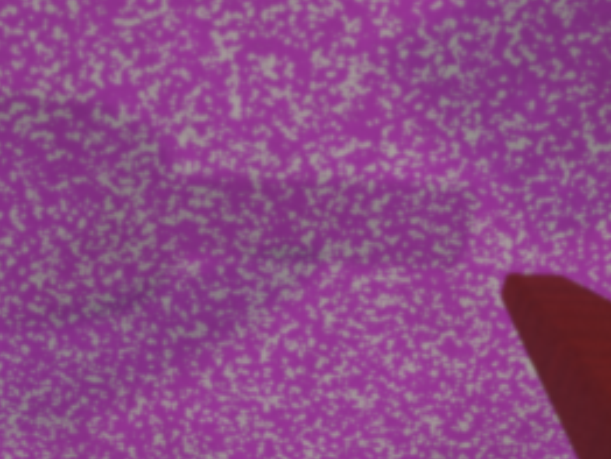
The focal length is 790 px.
> The surface at (339, 119): less than 0.06 m from camera?
no
> I'd like to know how much farther the surface at (488, 385) is than the surface at (453, 178) from where the camera is. Give it in meters.
0.021 m
> I'd like to know the distance between the surface at (488, 385) and the surface at (339, 119). Give it in meters.
0.053 m
> Give me the depth of the surface at (336, 152). Give it in meters.
0.110 m
> Estimate the distance that separates the surface at (453, 178) and the surface at (420, 378). Give it in meters.
0.036 m
